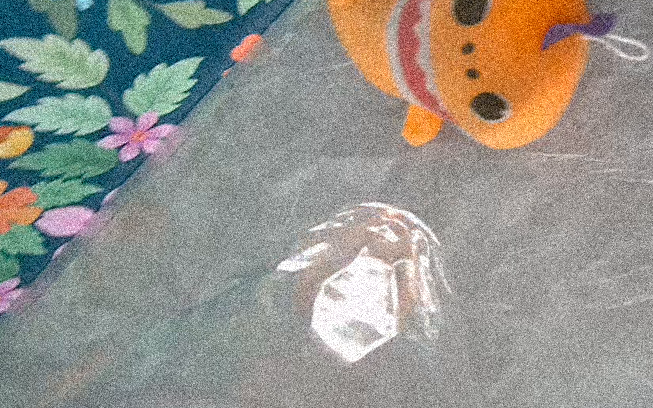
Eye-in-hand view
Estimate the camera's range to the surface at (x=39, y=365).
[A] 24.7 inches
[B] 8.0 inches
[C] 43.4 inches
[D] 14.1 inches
[A]
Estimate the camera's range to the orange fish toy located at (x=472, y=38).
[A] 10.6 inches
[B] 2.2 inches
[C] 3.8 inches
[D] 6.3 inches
[A]
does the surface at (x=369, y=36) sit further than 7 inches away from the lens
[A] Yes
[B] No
[A]
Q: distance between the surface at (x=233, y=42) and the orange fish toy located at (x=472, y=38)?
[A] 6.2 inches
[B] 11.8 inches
[B]
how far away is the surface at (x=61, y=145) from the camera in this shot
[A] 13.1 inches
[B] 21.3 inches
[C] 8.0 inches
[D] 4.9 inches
[B]
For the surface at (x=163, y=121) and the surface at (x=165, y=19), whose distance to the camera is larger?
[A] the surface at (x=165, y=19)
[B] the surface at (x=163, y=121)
[B]
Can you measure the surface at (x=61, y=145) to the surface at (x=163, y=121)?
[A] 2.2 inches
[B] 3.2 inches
[B]
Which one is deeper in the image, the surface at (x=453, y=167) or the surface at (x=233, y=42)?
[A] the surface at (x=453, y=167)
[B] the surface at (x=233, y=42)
[B]
